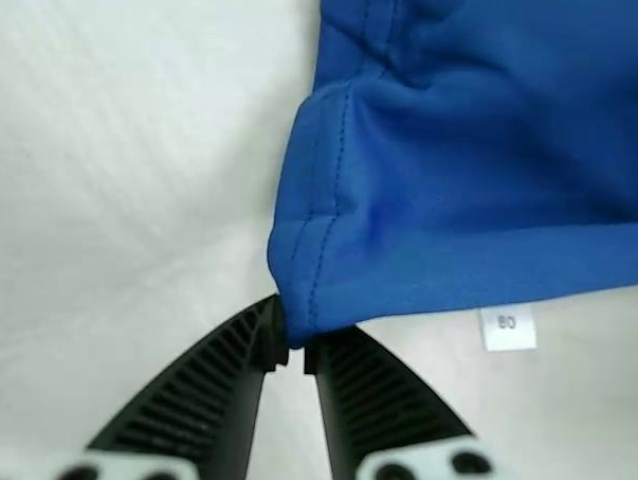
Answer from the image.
- how far away is the point at (127, 286) from the camera in this shot
Answer in metres. A rough figure will do.
- 0.18 m or so.
- Find the distance between the point at (535, 193) and the point at (412, 249). Answer in metres. A rough figure will do.
- Roughly 0.04 m.
- How far from the camera would you say the point at (412, 249) is (metres)? A rough figure will do.
- Roughly 0.15 m from the viewpoint.
- Along the viewing direction, how far away is the point at (535, 193) (metres)? A rough figure will do.
- It's roughly 0.16 m from the lens.
